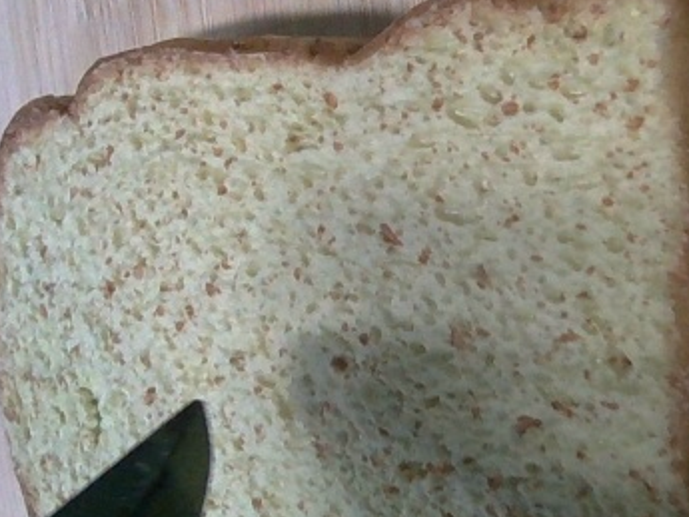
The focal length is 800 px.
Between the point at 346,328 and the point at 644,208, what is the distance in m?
0.045

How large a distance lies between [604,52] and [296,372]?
0.205ft

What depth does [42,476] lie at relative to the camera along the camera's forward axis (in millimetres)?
165

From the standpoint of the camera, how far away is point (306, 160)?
0.111 meters

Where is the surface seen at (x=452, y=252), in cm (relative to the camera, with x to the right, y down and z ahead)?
(1.3, -0.1, 9.8)

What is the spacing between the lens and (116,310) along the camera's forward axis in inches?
5.63

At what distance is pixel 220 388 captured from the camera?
12.8 cm

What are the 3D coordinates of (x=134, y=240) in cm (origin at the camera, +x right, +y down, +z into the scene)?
(-3.5, -0.3, 13.8)

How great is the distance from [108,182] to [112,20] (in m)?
0.040

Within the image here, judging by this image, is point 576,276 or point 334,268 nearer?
point 576,276

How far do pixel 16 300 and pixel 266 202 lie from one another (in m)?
0.074

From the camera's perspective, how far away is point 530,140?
0.089 meters

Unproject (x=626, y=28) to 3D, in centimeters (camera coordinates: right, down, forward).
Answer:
(2.9, -2.4, 7.9)

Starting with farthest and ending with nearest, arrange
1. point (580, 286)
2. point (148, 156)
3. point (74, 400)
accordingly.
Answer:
point (74, 400)
point (148, 156)
point (580, 286)

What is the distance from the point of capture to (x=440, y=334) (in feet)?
0.329

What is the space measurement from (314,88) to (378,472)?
0.174ft

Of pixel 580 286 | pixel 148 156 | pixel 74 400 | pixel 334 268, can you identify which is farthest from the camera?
pixel 74 400

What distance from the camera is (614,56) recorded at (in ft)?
0.265

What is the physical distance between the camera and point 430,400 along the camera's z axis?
103 mm

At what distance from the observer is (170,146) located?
12.9cm

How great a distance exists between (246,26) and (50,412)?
83mm

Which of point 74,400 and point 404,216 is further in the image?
point 74,400

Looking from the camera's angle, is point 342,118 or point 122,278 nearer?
point 342,118
